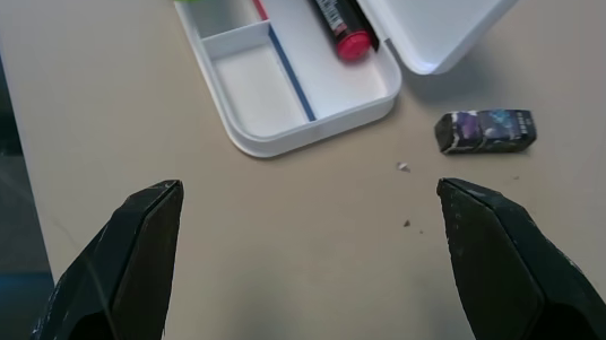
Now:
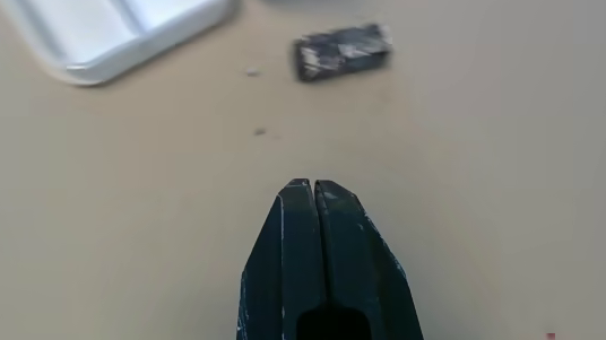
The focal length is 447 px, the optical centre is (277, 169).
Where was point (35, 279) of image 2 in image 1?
[184, 321]
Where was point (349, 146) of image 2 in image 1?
hidden
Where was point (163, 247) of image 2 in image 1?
[301, 317]
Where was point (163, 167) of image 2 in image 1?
[312, 241]
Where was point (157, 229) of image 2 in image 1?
[299, 298]
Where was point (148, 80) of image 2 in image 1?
[310, 161]
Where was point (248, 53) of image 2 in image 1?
[402, 150]
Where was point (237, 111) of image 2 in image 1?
[387, 201]
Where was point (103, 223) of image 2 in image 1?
[251, 281]
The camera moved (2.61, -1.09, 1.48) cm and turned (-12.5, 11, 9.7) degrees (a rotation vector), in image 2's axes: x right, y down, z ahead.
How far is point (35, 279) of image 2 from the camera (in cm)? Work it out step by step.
Same point in image 1: (184, 321)
Lens distortion: small
Corrected for the turn = (184, 321) rotated by (12.5, -11, -9.7) degrees = (117, 244)
Shift in x = 117 - 35 = 82 px
Pixels from centre = 117 - 277 = -160 px
Depth = (focal length * move right - pixels from centre * move ahead) / shift = (447 * 2.61 - (-160) * 1.48) / 82 = (1166.67 - (-236.8)) / 82 = 1403.47 / 82 = 17.1 cm
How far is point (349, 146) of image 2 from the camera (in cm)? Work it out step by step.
Same point in image 1: hidden, so can't triangulate
Depth by eye ~ 20.0 cm
